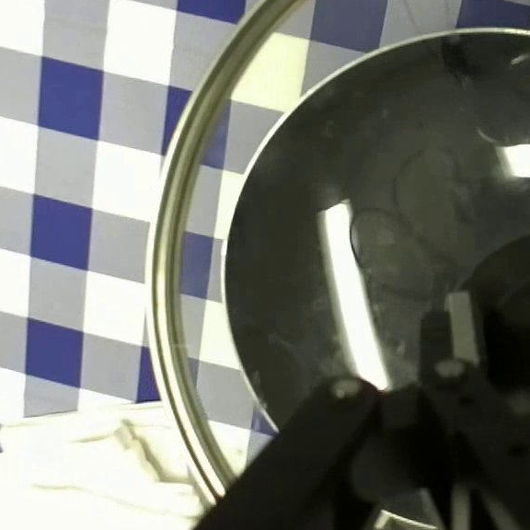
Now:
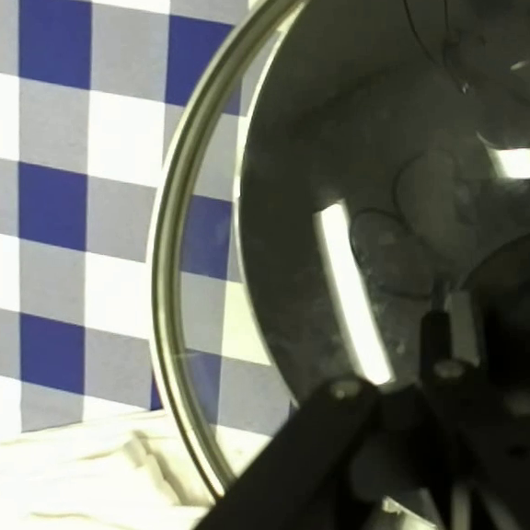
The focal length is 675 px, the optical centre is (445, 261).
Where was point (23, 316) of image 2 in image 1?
[30, 321]
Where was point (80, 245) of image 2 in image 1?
[83, 265]
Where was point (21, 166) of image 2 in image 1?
[36, 198]
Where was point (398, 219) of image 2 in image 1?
moved
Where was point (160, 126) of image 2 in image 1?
[156, 173]
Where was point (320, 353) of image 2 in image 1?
moved
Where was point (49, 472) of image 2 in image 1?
[48, 451]
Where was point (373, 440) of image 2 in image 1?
on the gripper
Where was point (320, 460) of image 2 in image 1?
on the gripper
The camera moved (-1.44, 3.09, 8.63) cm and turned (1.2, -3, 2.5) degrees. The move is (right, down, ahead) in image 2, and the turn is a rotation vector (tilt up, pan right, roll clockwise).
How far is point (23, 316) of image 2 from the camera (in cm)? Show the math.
Same point in image 1: (30, 321)
Lens distortion: small
With the camera's turn undone = (30, 321) rotated by (-1.2, 3, -2.5) degrees = (80, 350)
Shift in x = 80 - 23 = 57 px
Pixels from centre = 80 - 445 = -365 px
Depth = (focal length * move right - pixels from centre * move ahead) / shift = (675 * (-1.44) - (-365) * 8.63) / 57 = (-972 - (-3149.95)) / 57 = 2177.95 / 57 = 38.2 cm
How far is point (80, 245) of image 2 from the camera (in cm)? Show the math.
Same point in image 1: (83, 265)
Lens distortion: small
With the camera's turn undone = (83, 265) rotated by (-1.2, 3, -2.5) degrees = (128, 293)
Shift in x = 128 - 80 = 48 px
Pixels from centre = 128 - 445 = -317 px
Depth = (focal length * move right - pixels from centre * move ahead) / shift = (675 * (-1.44) - (-317) * 8.63) / 48 = (-972 - (-2735.71)) / 48 = 1763.71 / 48 = 36.7 cm
